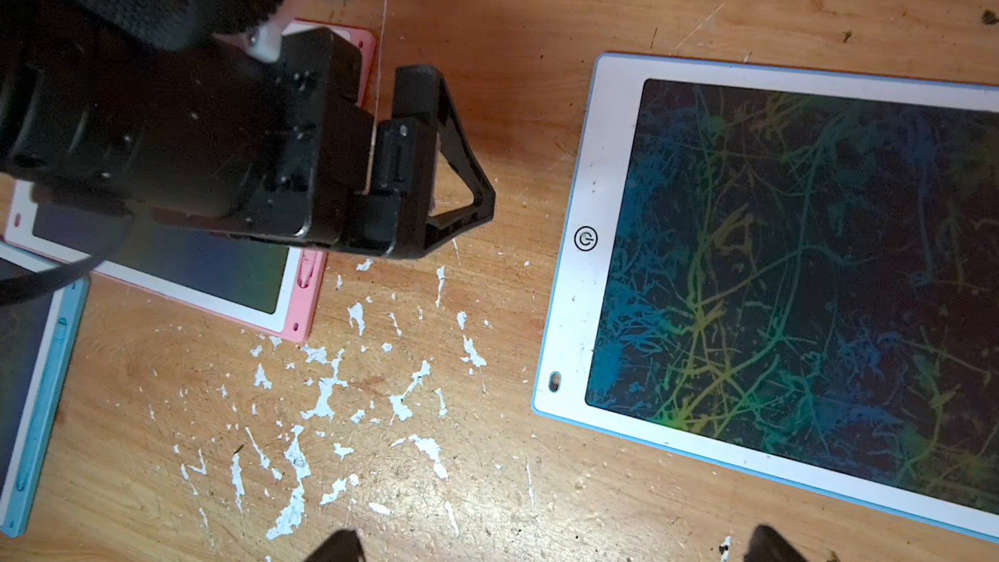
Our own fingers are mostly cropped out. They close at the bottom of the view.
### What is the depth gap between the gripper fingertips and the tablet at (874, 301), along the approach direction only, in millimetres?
approximately 127 mm

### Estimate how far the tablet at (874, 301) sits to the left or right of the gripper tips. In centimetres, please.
14.9 cm right

